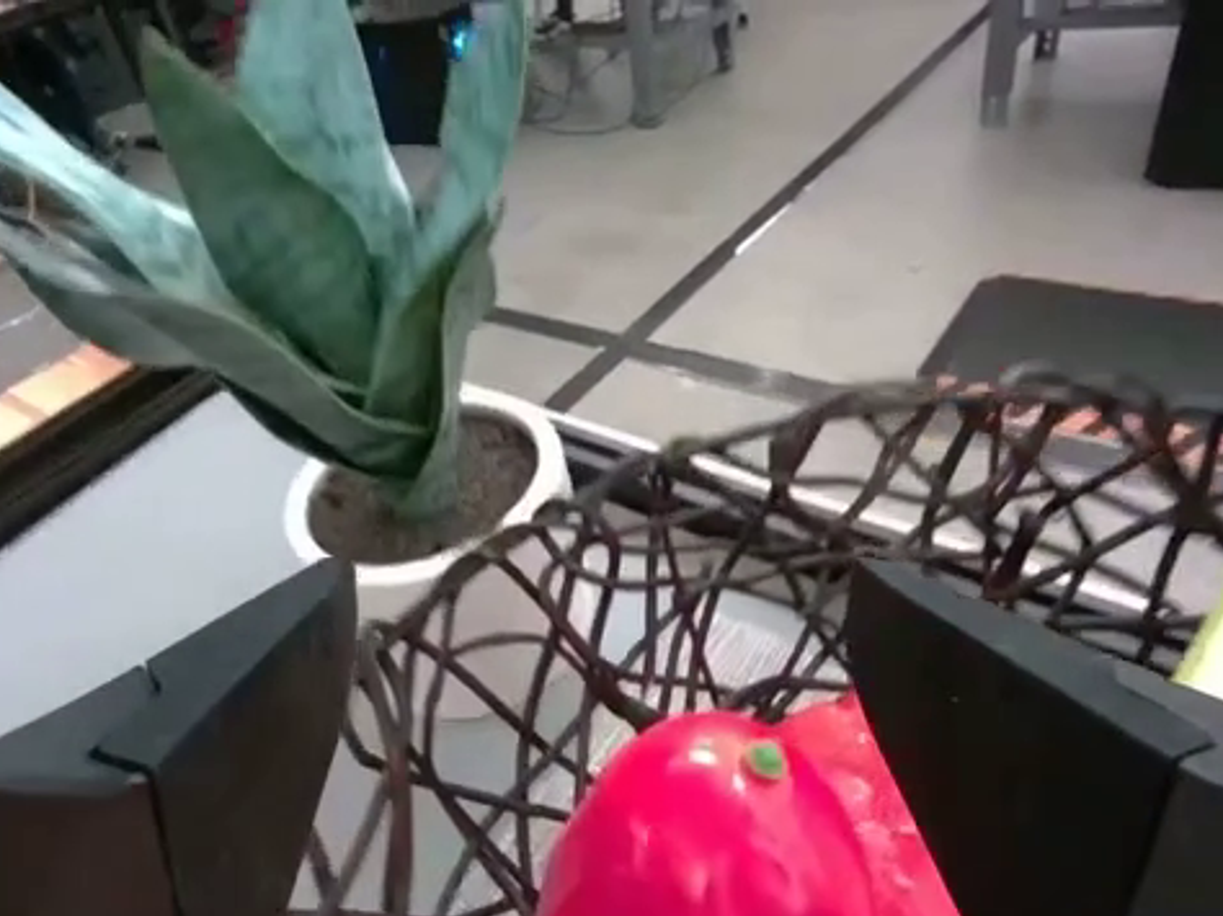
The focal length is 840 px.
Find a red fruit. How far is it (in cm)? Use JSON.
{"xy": [708, 842], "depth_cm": 12.1}
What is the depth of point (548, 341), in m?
2.028
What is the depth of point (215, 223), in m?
0.197
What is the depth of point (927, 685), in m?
0.087
